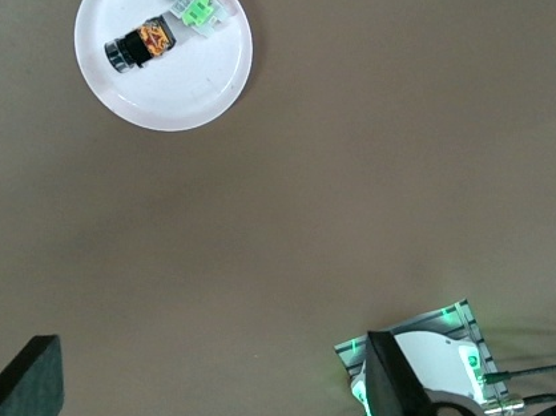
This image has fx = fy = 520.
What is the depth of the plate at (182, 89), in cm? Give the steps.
Physical size ≈ 18.4 cm
Edge pixels: (75, 43), (250, 43)
Size in pixels = 250 - 75 = 175 px
Depth = focal length * physical size / size in pixels = 520 * 18.4 / 175 = 54.7 cm
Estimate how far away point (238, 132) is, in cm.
58.9
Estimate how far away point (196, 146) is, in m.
0.599
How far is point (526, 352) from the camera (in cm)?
71.6
